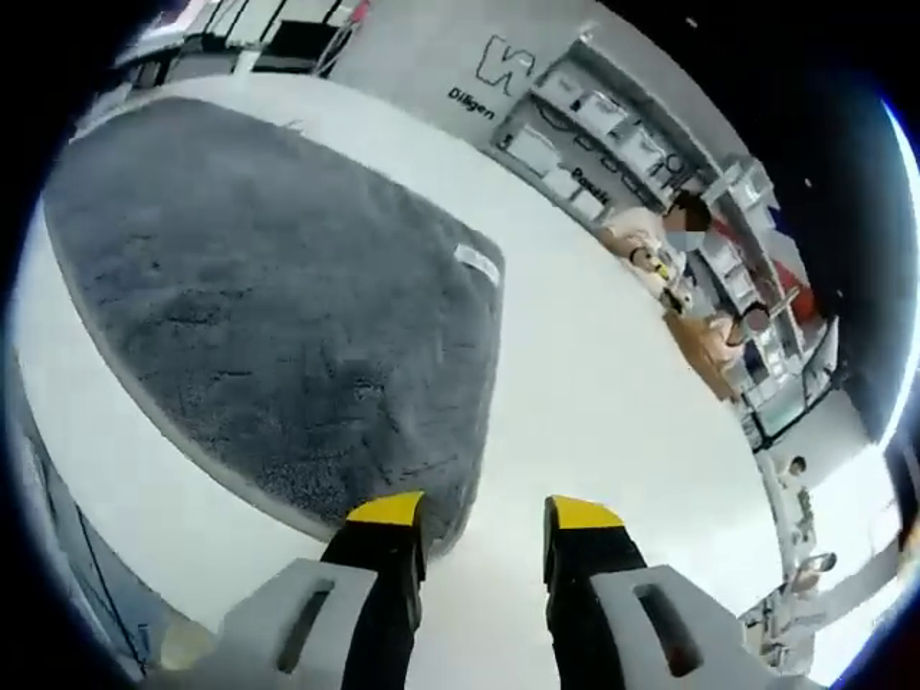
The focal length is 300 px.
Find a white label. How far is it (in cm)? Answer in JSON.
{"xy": [465, 255], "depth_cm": 28.8}
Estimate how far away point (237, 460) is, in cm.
8.7
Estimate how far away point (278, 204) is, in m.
0.180
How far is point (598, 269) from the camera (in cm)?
66.8
